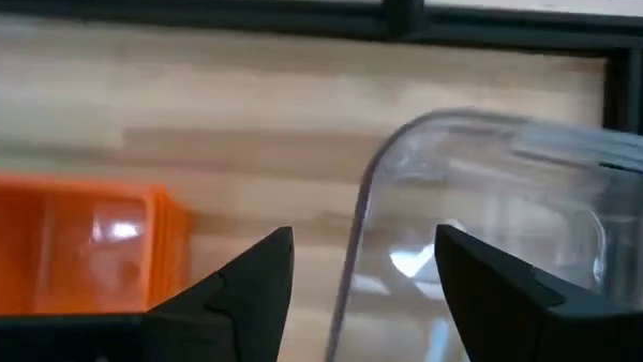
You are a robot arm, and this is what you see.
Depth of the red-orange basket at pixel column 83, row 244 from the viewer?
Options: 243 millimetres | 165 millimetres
243 millimetres

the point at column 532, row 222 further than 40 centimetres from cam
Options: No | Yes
No

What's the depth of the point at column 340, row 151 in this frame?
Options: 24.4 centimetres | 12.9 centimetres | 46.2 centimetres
24.4 centimetres

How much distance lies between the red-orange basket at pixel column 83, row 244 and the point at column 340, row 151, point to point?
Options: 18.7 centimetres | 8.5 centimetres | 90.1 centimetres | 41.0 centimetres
18.7 centimetres

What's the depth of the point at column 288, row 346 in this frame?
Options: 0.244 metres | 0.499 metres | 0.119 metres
0.244 metres

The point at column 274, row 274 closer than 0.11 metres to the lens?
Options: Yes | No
Yes

